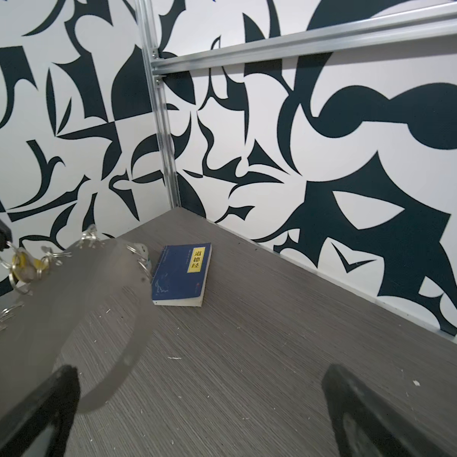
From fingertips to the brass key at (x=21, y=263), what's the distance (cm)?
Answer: 16.4 centimetres.
